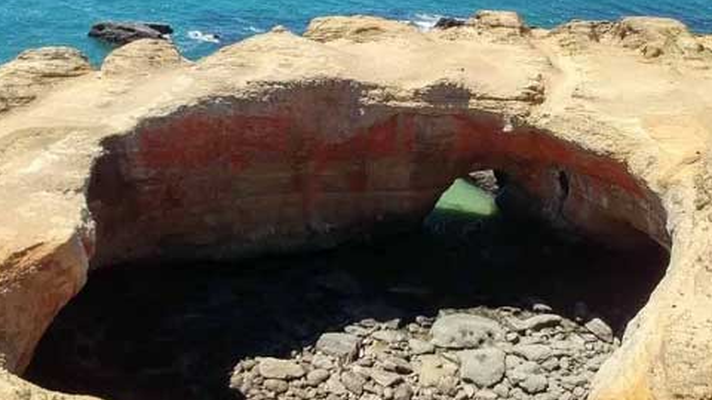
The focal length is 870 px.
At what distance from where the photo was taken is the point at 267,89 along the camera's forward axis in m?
25.8

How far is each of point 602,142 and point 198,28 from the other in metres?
38.4

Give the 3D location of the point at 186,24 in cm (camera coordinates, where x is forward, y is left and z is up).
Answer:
(5859, 1132, 1173)

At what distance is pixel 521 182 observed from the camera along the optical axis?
31478 mm

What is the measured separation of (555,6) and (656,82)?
3896 centimetres

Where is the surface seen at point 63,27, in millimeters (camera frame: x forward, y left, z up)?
(56585, 18810, 11103)

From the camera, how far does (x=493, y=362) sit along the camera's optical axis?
24.3 metres

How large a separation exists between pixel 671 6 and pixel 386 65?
149 feet

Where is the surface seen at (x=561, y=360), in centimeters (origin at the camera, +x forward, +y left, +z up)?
(2450, -578, -453)

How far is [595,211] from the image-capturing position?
1118 inches

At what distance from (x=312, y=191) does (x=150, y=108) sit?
6.53 m

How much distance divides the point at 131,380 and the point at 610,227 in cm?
1569

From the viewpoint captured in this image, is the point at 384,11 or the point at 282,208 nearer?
the point at 282,208

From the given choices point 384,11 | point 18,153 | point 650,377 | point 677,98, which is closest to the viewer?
point 650,377

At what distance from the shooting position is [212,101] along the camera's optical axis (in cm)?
2521

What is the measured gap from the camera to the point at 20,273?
1758 centimetres

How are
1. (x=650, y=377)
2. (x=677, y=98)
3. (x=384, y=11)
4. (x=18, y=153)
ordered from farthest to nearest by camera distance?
(x=384, y=11) → (x=677, y=98) → (x=18, y=153) → (x=650, y=377)

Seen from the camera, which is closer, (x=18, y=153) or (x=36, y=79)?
(x=18, y=153)

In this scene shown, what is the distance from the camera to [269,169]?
27.9 meters

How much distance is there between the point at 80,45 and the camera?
53.6m

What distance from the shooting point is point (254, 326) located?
1000 inches

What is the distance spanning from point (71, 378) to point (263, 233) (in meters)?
8.30

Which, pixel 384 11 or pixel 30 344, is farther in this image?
pixel 384 11
